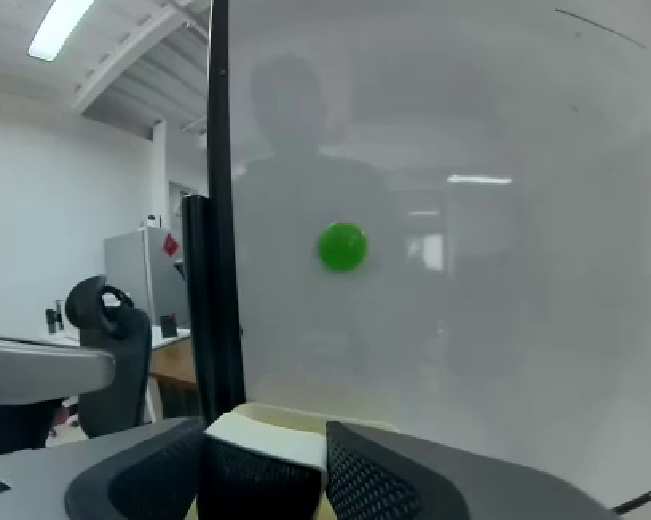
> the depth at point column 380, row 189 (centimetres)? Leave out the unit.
15.3
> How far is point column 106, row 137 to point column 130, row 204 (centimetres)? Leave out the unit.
79.9
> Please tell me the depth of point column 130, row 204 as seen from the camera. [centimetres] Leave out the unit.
207.7
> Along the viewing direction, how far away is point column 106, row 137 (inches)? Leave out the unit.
71.0
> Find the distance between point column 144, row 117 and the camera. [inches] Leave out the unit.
87.4
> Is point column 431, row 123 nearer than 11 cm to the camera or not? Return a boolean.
false
